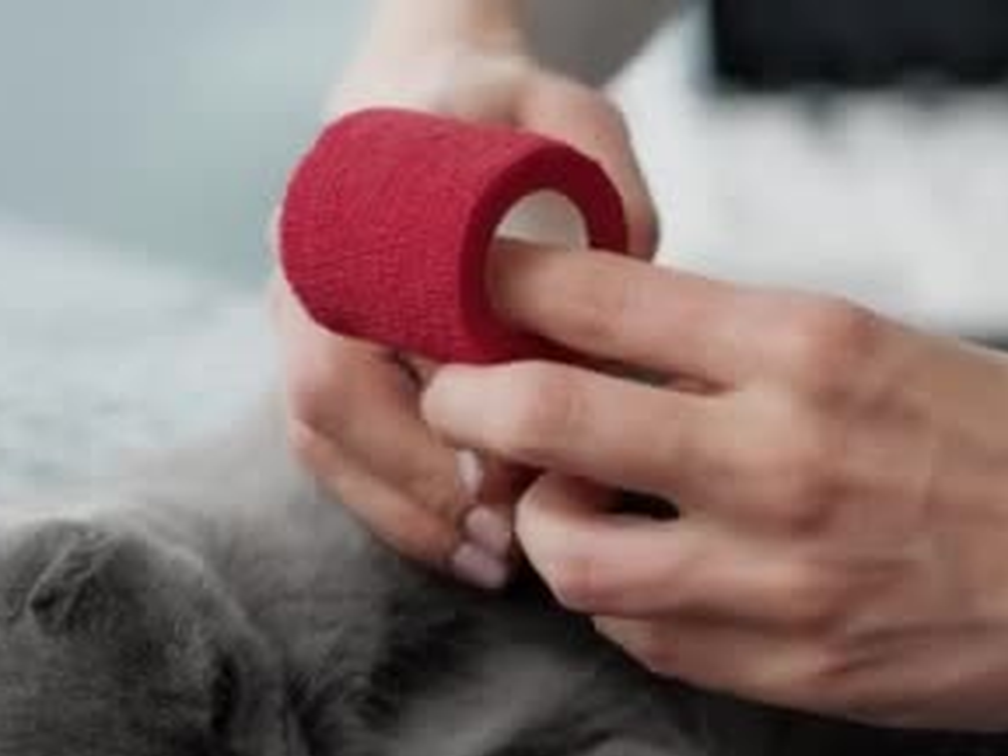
measured depth of the red bandage roll located at (425, 229) (centimetres)	87
Euclidean the red bandage roll located at (425, 229)–the surface at (939, 481) (centimetres)	11
deeper object, the surface at (449, 19) vs the surface at (939, 481)	surface at (449, 19)
camera range to the surface at (446, 512) (centimetres)	97
depth of the surface at (40, 600) (centimetres)	94
measured distance the surface at (446, 512) to the surface at (449, 19) (centimetres)	16
